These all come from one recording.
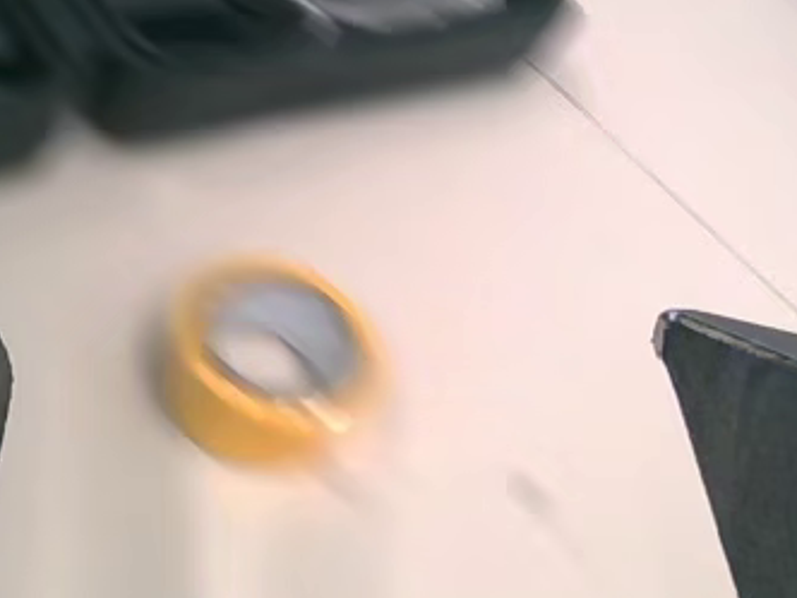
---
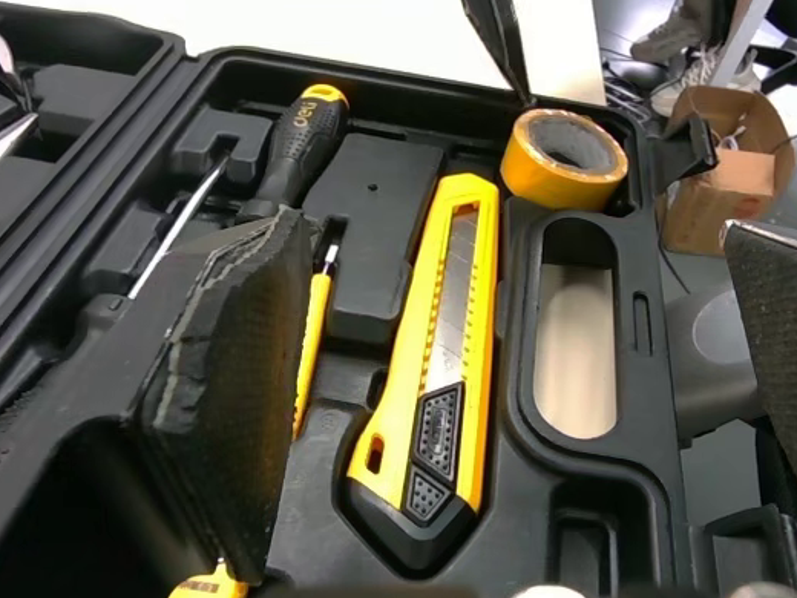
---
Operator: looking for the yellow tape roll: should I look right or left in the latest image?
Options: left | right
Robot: right
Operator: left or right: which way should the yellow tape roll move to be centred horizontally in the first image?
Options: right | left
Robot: right
